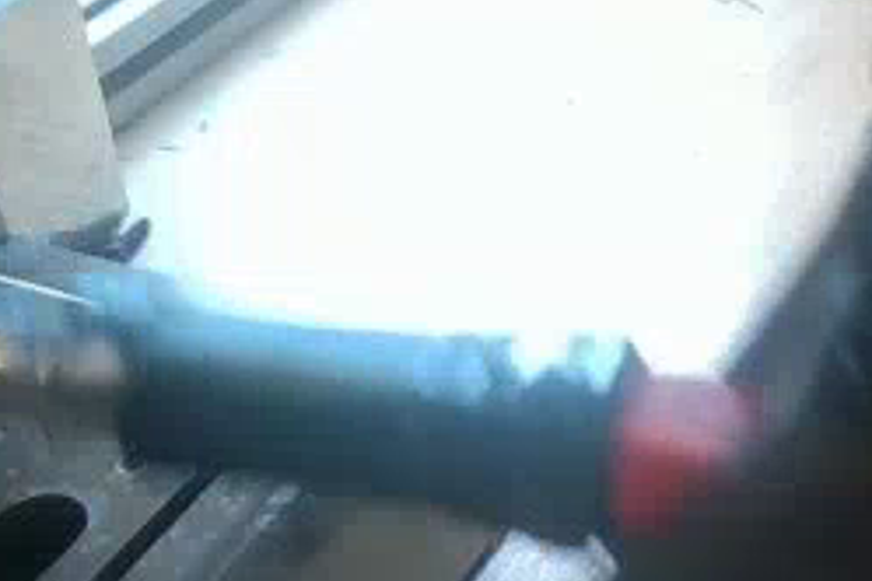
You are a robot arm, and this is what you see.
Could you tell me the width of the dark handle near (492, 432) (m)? 0.023
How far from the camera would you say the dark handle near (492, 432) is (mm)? 285
